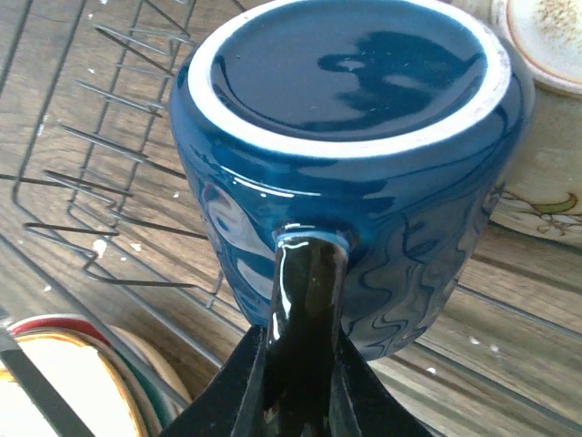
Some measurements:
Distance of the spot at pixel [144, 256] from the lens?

266 millimetres.

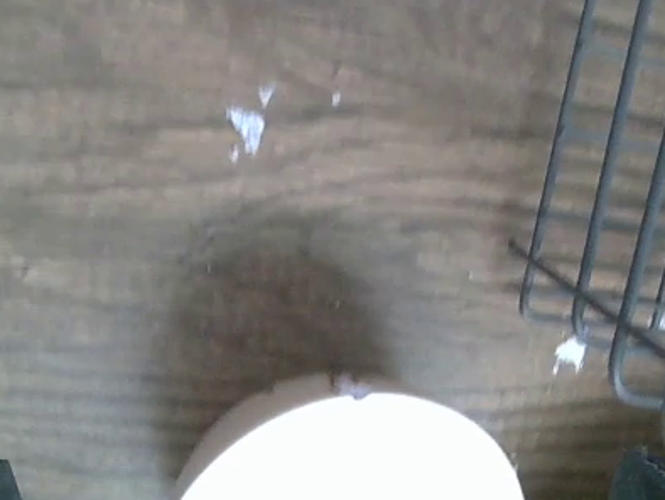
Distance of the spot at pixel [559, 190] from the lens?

264 millimetres.

